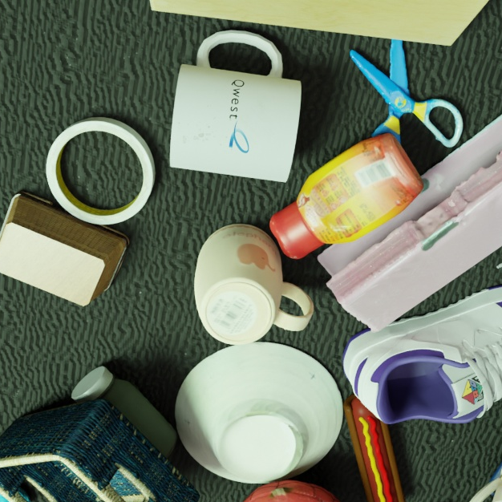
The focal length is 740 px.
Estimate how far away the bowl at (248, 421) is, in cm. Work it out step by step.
Edge pixels: (174, 413), (343, 413)
Actual size ≈ 17.1 cm
Apparent size = 343 - 174 = 169 px
Depth = focal length * actual size / apparent size = 740 * 17.1 / 169 = 74.9 cm
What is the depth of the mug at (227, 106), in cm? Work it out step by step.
Edge pixels: (235, 30), (235, 176)
Actual size ≈ 12.1 cm
Apparent size = 176 - 30 = 146 px
Depth = focal length * actual size / apparent size = 740 * 12.1 / 146 = 61.3 cm
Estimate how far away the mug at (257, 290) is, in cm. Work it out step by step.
Edge pixels: (248, 224), (248, 343)
Actual size ≈ 10.7 cm
Apparent size = 343 - 224 = 119 px
Depth = focal length * actual size / apparent size = 740 * 10.7 / 119 = 66.5 cm
